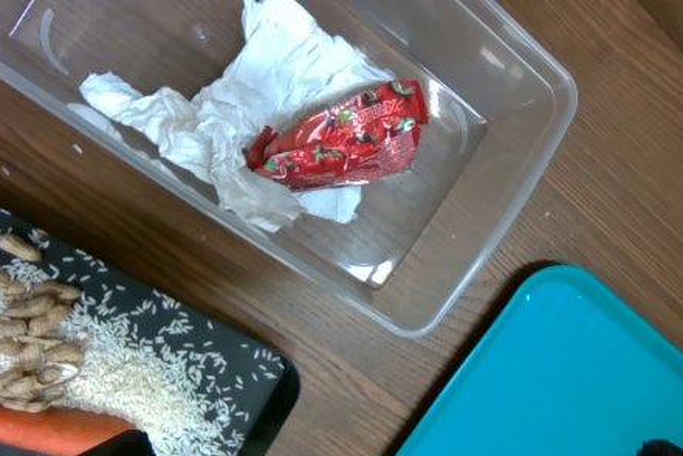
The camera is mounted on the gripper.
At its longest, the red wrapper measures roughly 11.4cm.
